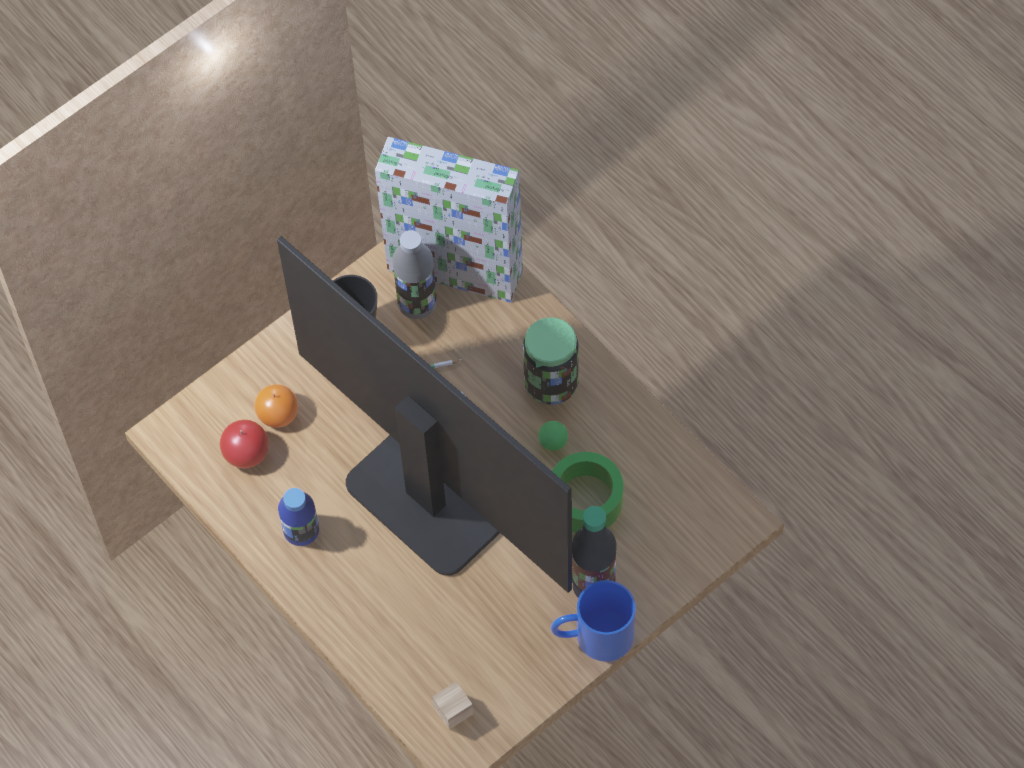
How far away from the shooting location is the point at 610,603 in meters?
3.83

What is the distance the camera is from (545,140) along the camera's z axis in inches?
205.42

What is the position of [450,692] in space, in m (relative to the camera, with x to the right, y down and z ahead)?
(-0.083, 0.418, 3.767)

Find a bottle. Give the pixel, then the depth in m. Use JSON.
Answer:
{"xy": [414, 277], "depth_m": 3.962}

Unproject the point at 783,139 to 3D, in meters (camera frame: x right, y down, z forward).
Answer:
(0.508, -0.458, 5.207)

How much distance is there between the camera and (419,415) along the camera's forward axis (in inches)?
145.25

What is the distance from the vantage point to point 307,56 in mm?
4090

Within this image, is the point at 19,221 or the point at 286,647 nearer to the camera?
the point at 19,221

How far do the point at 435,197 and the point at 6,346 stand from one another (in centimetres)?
143.6

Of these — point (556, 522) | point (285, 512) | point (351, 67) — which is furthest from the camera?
point (351, 67)

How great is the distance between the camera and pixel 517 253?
4021 mm

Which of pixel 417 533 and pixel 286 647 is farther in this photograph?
pixel 286 647

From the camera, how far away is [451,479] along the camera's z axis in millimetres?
3824

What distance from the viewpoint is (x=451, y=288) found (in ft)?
13.44

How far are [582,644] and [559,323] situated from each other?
0.46 meters

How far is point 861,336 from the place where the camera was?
5015 millimetres

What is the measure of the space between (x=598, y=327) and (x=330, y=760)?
0.94 m

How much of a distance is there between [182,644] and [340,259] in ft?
2.38
